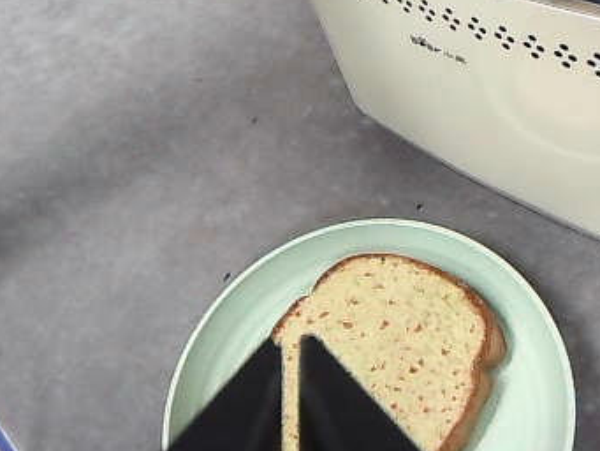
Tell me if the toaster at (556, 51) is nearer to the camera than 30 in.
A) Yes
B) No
A

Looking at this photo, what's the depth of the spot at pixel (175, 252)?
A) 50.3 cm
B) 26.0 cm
A

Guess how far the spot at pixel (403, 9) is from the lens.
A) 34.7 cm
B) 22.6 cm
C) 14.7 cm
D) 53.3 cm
A

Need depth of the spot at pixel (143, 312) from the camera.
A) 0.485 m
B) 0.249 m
A

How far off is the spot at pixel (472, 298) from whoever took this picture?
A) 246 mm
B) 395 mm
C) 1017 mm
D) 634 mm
B

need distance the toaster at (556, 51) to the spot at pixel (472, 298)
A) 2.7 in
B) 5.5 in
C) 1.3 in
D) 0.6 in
B

